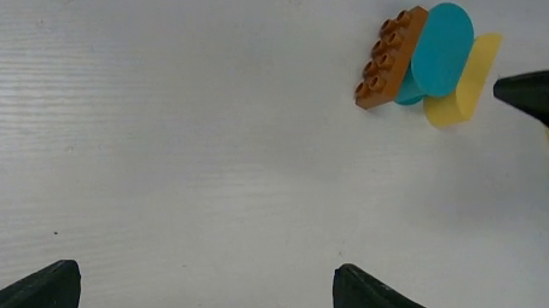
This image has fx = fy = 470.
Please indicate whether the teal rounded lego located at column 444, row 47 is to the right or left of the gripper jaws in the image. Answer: right
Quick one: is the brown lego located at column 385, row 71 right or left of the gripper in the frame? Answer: right
